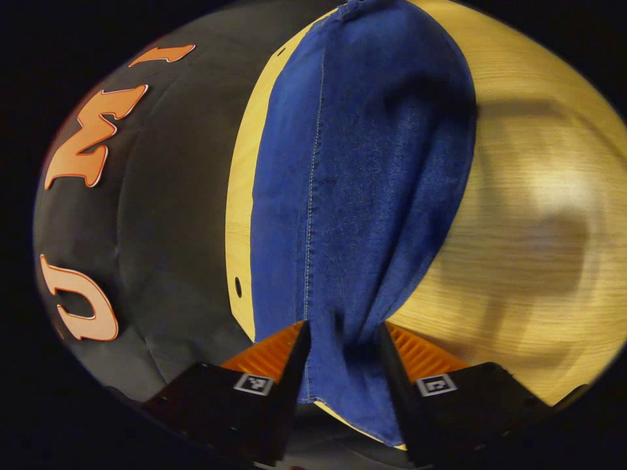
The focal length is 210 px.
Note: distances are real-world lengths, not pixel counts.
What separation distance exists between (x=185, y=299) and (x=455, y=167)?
2.300 feet

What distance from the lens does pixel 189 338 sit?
1.676ft

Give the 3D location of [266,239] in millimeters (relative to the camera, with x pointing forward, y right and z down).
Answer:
(310, -71, 7)

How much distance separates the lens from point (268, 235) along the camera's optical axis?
30.8cm

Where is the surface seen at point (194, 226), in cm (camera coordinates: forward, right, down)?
(55.8, -36.0, -3.1)

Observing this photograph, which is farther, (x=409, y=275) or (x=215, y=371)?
(x=409, y=275)

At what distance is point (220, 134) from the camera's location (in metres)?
0.58

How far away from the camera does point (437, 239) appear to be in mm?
105

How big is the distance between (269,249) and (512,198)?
11.41 inches

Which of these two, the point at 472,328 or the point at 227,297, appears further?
the point at 227,297

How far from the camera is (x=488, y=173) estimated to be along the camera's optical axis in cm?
7.7

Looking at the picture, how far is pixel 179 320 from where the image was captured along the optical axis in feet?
1.64

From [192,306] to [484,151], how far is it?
28.91 inches

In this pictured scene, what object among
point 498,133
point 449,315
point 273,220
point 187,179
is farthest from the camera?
point 187,179

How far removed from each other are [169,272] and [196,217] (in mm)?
204

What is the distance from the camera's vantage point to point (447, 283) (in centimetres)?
10.1

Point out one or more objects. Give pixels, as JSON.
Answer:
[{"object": "jeans", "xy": [351, 196]}, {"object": "desk", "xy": [547, 215]}]

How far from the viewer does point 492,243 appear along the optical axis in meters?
0.08
